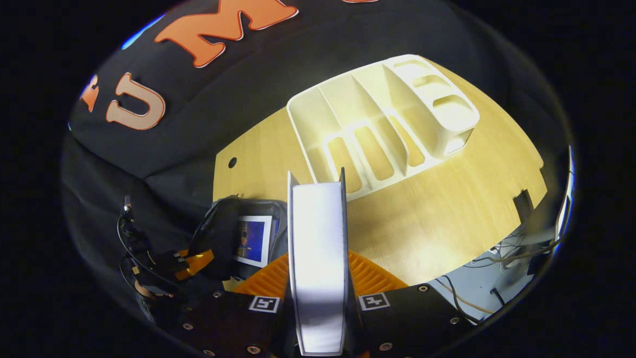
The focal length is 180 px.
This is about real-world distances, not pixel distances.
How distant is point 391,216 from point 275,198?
1.106 ft

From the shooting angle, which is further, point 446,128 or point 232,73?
point 232,73

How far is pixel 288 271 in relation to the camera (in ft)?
0.348

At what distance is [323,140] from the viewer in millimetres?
474

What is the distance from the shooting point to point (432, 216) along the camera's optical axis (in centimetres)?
29.3

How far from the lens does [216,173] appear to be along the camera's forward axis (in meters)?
0.732

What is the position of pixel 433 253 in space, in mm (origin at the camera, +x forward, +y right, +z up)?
(261, 235, -168)

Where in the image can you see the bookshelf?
(382,117)

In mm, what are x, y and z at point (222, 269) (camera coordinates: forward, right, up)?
(376, -270, -293)

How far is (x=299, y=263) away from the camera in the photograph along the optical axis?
0.105 m

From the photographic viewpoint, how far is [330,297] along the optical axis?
9.0cm

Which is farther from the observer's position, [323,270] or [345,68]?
[345,68]

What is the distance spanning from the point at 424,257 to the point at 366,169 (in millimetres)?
263

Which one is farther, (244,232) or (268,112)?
(268,112)

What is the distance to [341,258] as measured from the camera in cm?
10.4

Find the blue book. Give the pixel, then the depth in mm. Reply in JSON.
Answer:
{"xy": [255, 240], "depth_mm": 434}

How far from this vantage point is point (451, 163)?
303 mm

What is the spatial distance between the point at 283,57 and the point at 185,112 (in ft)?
1.389

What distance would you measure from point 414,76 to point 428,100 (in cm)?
8.4

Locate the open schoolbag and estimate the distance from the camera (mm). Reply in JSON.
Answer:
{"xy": [226, 225], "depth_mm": 422}
